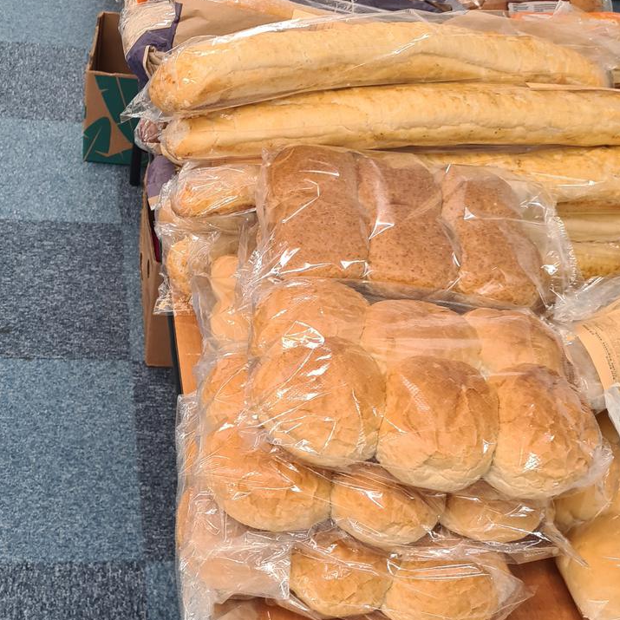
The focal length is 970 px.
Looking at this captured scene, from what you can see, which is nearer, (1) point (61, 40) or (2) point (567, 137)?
(2) point (567, 137)

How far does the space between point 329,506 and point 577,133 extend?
559 millimetres

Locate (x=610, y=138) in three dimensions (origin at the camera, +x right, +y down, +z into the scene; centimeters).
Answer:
(34, -20, 112)

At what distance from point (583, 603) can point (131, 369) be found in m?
1.26

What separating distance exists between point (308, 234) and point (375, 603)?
0.33m

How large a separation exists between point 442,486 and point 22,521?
1.04 m

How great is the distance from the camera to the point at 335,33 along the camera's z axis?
1.07 meters

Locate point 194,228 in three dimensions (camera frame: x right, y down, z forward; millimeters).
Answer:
(-134, -95, 1119)

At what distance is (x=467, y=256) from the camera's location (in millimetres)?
925

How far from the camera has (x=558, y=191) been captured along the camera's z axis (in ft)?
3.55

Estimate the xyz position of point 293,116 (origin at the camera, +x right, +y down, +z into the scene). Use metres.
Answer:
(-0.02, -0.21, 1.06)

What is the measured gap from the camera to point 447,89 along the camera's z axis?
109 cm

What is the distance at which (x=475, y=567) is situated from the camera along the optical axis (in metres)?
0.80

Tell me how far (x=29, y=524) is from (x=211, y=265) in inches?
28.4

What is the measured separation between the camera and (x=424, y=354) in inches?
31.5

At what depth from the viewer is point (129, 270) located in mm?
2195

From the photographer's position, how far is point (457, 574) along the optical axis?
2.60 feet

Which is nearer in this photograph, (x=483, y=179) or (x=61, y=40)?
(x=483, y=179)

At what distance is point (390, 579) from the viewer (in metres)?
0.80

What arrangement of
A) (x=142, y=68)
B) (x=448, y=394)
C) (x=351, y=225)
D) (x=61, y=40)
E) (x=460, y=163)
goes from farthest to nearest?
(x=61, y=40)
(x=142, y=68)
(x=460, y=163)
(x=351, y=225)
(x=448, y=394)

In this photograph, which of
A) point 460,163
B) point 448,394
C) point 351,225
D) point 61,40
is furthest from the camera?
point 61,40

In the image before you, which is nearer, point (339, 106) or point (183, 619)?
point (183, 619)

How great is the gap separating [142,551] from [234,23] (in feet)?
2.83
